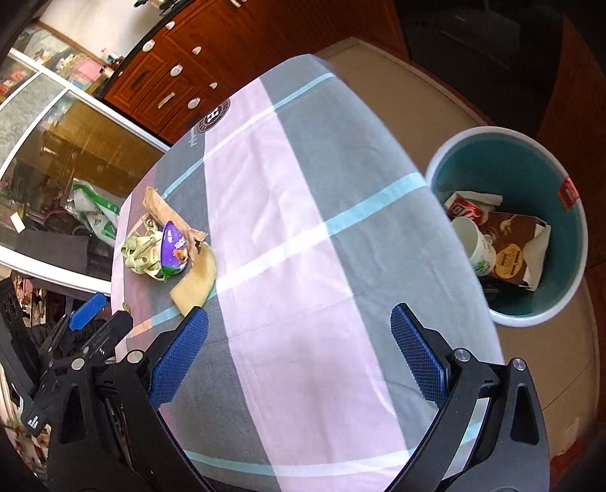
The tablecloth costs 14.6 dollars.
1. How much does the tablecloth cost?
The tablecloth costs 14.6 dollars.
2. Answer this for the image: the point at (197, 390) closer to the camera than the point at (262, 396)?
no
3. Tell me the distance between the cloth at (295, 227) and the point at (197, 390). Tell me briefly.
Around 8.7 inches, point to point.
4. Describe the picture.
An open gripper with blue pads is over a table with a grey and pink checked cover, with a small pile of scraps and wrappers on it and a teal bin of trash beside it.
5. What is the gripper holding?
The gripper is open and isn't holding anything.
